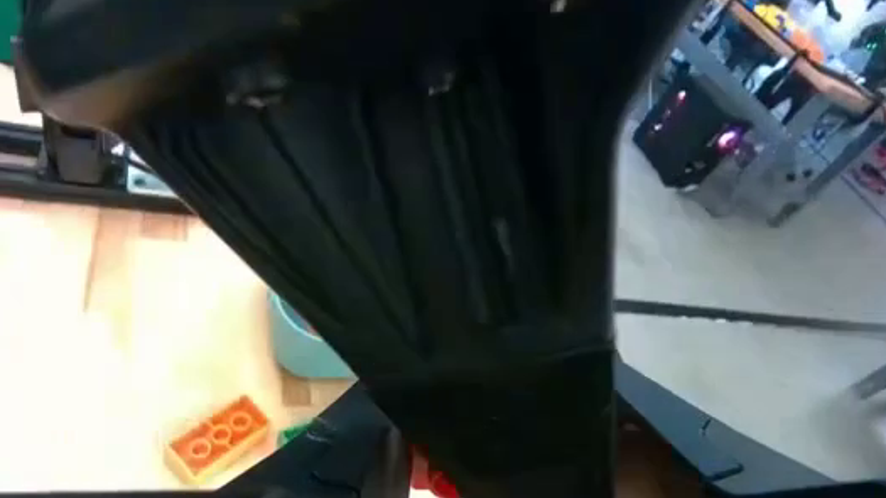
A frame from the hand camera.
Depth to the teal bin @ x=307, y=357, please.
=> 42 cm
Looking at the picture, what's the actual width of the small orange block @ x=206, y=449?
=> 4 cm
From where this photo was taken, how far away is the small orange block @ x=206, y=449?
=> 37 cm
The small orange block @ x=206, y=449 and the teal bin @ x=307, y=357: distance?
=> 10 cm
